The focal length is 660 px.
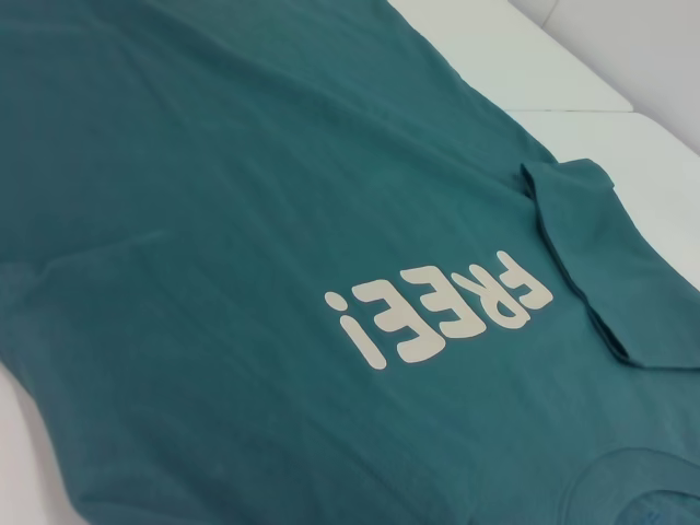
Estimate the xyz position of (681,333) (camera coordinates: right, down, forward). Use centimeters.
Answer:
(22.7, 4.5, 45.2)

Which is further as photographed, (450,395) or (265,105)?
(265,105)

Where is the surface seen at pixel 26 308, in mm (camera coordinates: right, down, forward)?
(-119, 16, 253)

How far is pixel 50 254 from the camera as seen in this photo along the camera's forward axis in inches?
11.15

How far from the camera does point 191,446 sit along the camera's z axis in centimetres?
24.4

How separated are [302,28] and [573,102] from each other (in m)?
0.34

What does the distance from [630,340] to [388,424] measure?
0.676 ft

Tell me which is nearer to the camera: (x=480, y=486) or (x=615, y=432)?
(x=480, y=486)

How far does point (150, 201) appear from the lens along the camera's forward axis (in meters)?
0.33

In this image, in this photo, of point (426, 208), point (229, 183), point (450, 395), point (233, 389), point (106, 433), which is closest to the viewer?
point (106, 433)

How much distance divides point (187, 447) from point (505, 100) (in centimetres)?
52.6

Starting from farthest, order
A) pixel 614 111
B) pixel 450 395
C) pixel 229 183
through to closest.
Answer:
pixel 614 111 > pixel 229 183 > pixel 450 395

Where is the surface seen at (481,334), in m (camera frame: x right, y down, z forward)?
(0.077, 0.037, 0.368)

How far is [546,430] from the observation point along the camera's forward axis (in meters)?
0.33

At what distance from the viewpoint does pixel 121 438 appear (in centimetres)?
23.5

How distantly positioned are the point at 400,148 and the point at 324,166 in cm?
7.9

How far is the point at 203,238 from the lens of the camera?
32.9cm

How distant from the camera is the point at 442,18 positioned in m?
0.77

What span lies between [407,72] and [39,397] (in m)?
0.45

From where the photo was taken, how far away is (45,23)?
414mm

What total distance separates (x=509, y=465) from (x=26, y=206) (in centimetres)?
24.6

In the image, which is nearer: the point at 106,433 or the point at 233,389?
the point at 106,433

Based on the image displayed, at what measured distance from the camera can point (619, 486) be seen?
327mm
